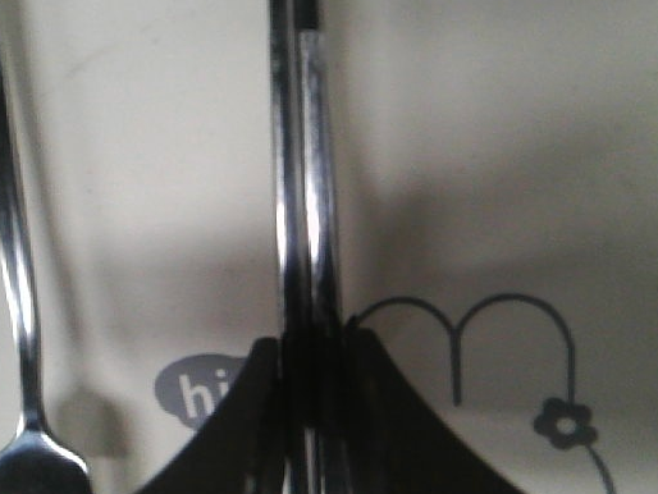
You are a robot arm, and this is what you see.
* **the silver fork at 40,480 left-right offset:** 6 cm to the left
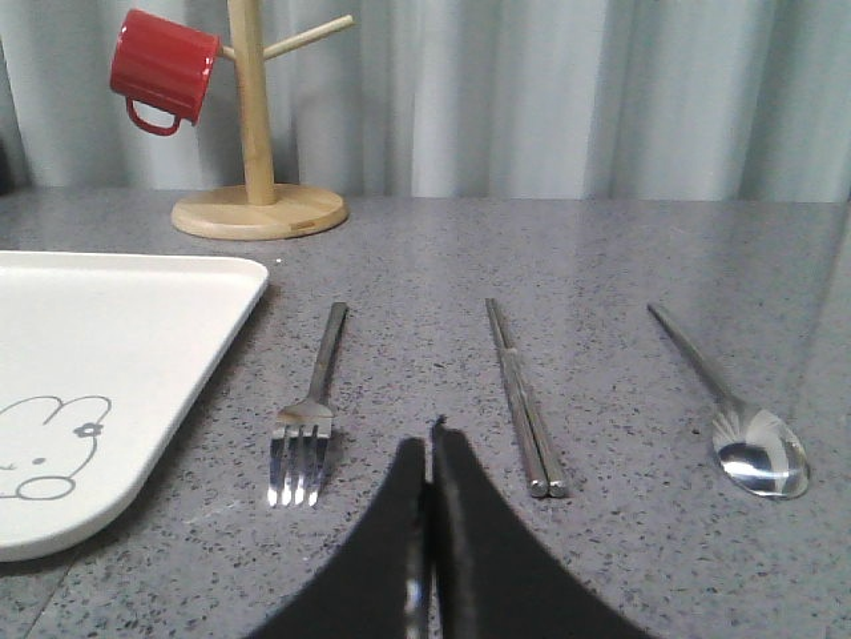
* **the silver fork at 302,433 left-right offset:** 5 cm to the left
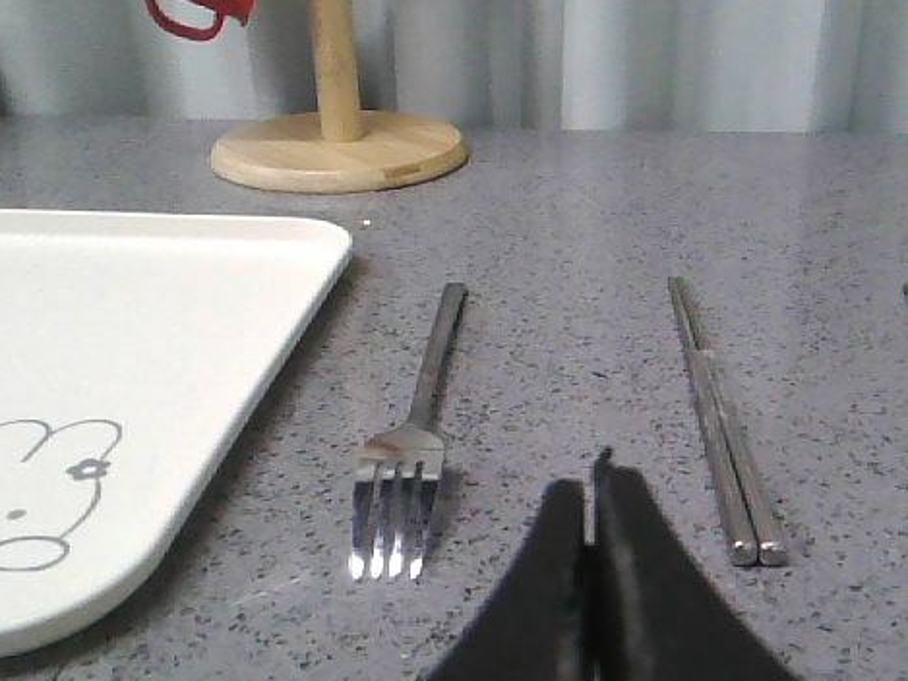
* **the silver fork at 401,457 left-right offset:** 5 cm to the left
